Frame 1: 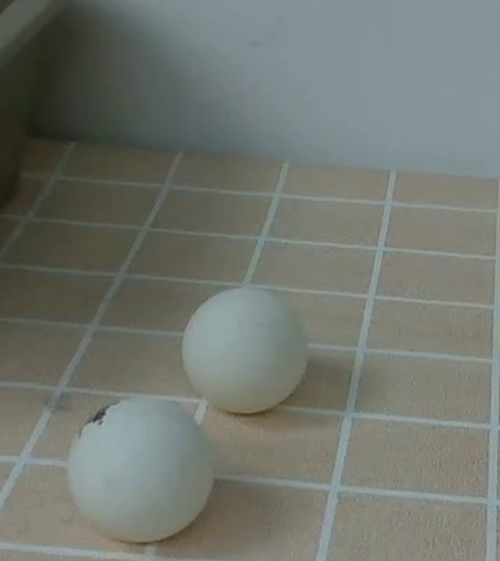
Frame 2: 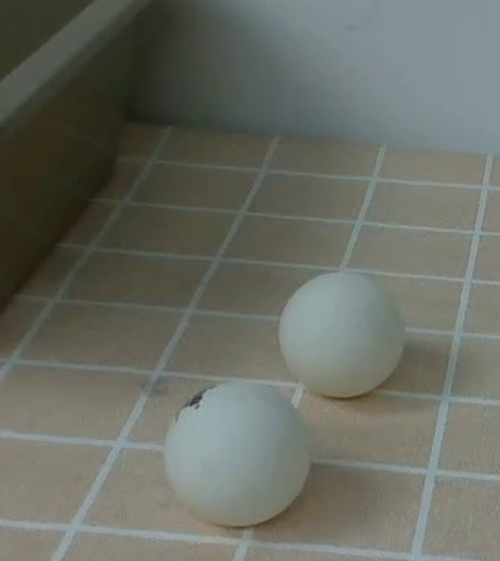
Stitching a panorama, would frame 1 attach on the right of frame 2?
yes
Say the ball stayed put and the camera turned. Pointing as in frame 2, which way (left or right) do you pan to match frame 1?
right
